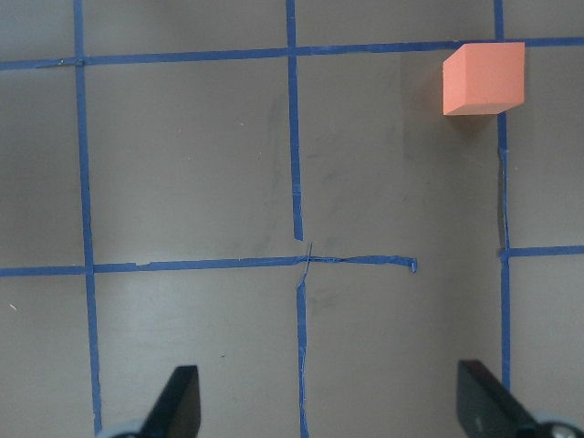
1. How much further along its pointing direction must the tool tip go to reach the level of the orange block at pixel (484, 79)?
Roughly 28.6 centimeters.
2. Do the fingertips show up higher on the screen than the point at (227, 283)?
No.
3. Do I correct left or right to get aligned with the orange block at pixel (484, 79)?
Right.
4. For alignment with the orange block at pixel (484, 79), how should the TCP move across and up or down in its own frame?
Right: 17.6 centimeters and up: 17.1 centimeters.
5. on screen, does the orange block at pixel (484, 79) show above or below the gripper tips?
Above.
